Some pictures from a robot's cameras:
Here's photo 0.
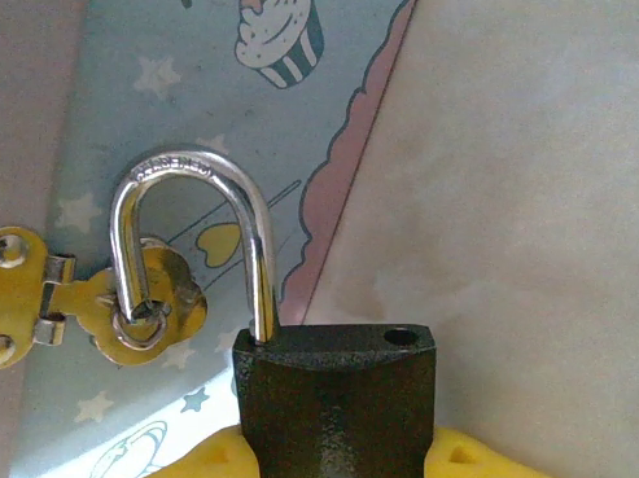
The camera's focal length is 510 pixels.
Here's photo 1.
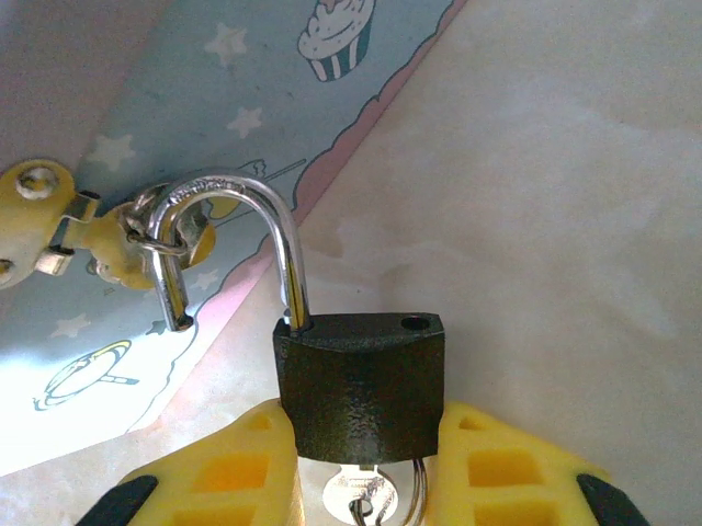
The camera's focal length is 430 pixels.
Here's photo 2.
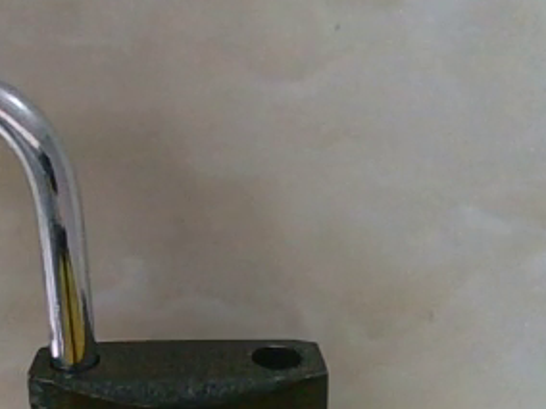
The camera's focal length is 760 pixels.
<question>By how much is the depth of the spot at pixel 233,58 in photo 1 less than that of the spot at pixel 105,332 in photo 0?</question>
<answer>2.6 cm.</answer>
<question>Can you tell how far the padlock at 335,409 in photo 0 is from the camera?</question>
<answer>~7.9 cm.</answer>
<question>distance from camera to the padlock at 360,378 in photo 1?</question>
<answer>~7.9 cm.</answer>
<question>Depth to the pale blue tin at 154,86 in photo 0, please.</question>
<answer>~8.3 cm.</answer>
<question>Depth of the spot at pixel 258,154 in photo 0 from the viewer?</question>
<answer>~10.0 cm.</answer>
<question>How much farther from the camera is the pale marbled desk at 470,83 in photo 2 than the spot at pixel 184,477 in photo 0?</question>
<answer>2.3 cm.</answer>
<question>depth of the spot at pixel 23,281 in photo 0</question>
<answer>~8.1 cm.</answer>
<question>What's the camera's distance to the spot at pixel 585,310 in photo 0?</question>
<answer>~7.6 cm.</answer>
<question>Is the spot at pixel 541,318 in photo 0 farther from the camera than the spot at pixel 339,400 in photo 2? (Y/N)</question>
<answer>N.</answer>
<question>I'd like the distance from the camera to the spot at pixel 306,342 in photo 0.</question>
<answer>~8.4 cm.</answer>
